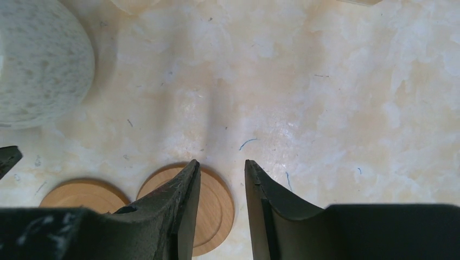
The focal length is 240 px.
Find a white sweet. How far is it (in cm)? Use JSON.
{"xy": [46, 54], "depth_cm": 13.9}
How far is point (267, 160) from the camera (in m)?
0.211
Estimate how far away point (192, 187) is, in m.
0.108
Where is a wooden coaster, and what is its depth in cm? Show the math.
Pixel: (85, 192)
Opposite edges: (51, 191), (128, 199)
Apparent span = sqrt((128 - 51)^2 + (199 - 191)^2) = 77 px
Actual span ≈ 6.7 cm
Depth = focal length * actual span / apparent span = 240 * 6.7 / 77 = 20.9 cm
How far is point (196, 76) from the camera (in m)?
0.198
